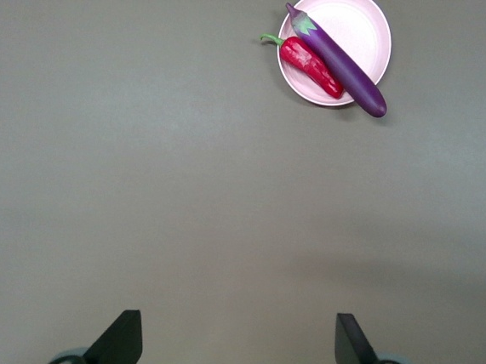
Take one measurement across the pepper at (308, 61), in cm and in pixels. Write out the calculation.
True size ~ 15.6 cm
Edges: (271, 34), (342, 87)
Size in the image = sqrt((342 - 271)**2 + (87 - 34)**2) = 89 px
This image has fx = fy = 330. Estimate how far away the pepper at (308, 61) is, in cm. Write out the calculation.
Depth = focal length * true size / size in the image = 330 * 15.6 / 89 = 57.8 cm
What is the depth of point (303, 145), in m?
0.628
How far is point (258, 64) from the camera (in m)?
0.612
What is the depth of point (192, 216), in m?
0.659
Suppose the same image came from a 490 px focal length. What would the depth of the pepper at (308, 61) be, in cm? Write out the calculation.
Depth = focal length * true size / size in the image = 490 * 15.6 / 89 = 85.9 cm
